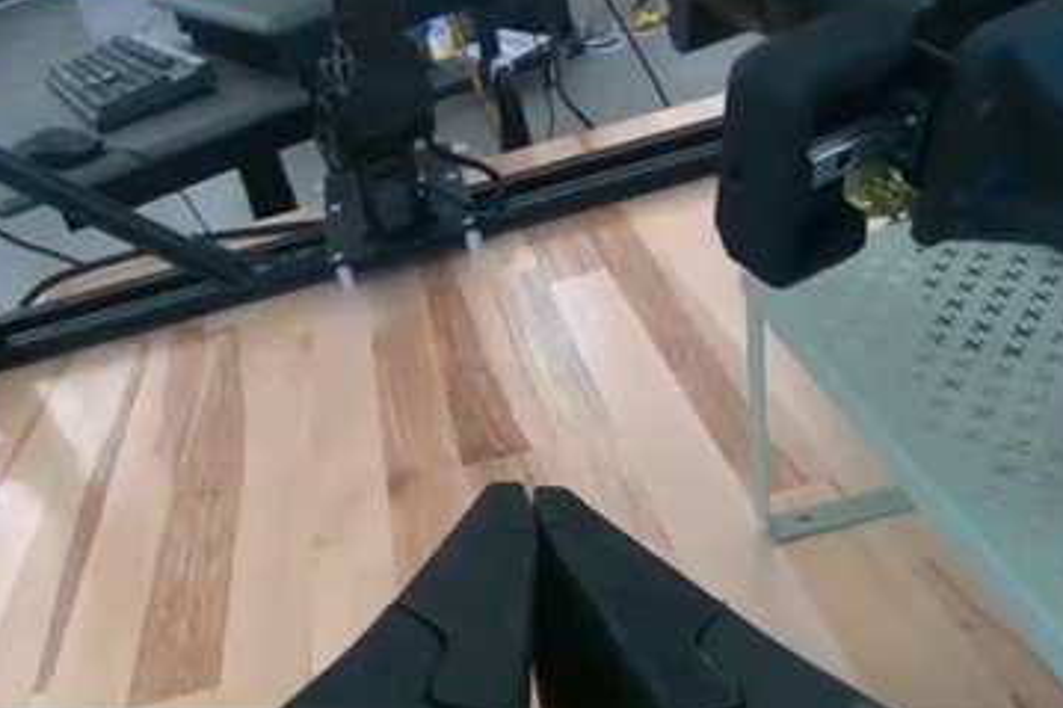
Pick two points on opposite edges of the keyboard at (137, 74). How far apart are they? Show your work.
Physical span: about 15.3 cm
Edge pixels: (66, 103), (189, 54)
Span in pixels = sqrt((189 - 66)^2 + (103 - 54)^2) = 132 px
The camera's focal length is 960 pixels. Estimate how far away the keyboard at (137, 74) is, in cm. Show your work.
Depth = focal length * physical span / span in pixels = 960 * 15.3 / 132 = 111.3 cm
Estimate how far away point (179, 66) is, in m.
1.106
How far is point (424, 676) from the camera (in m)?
0.063
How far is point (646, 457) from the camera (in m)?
0.498
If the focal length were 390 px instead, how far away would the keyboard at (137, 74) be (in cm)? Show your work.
Depth = focal length * physical span / span in pixels = 390 * 15.3 / 132 = 45.2 cm
